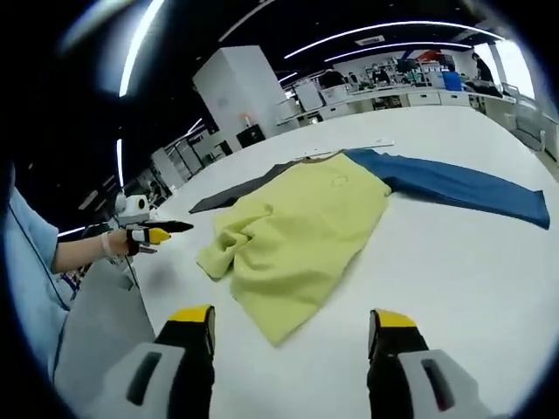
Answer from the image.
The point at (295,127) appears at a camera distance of 292.6 cm.
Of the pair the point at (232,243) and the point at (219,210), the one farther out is the point at (219,210).
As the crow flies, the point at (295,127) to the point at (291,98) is 68.9 cm.
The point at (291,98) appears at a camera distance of 225.7 cm.
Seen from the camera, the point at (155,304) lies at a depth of 27.6 cm.
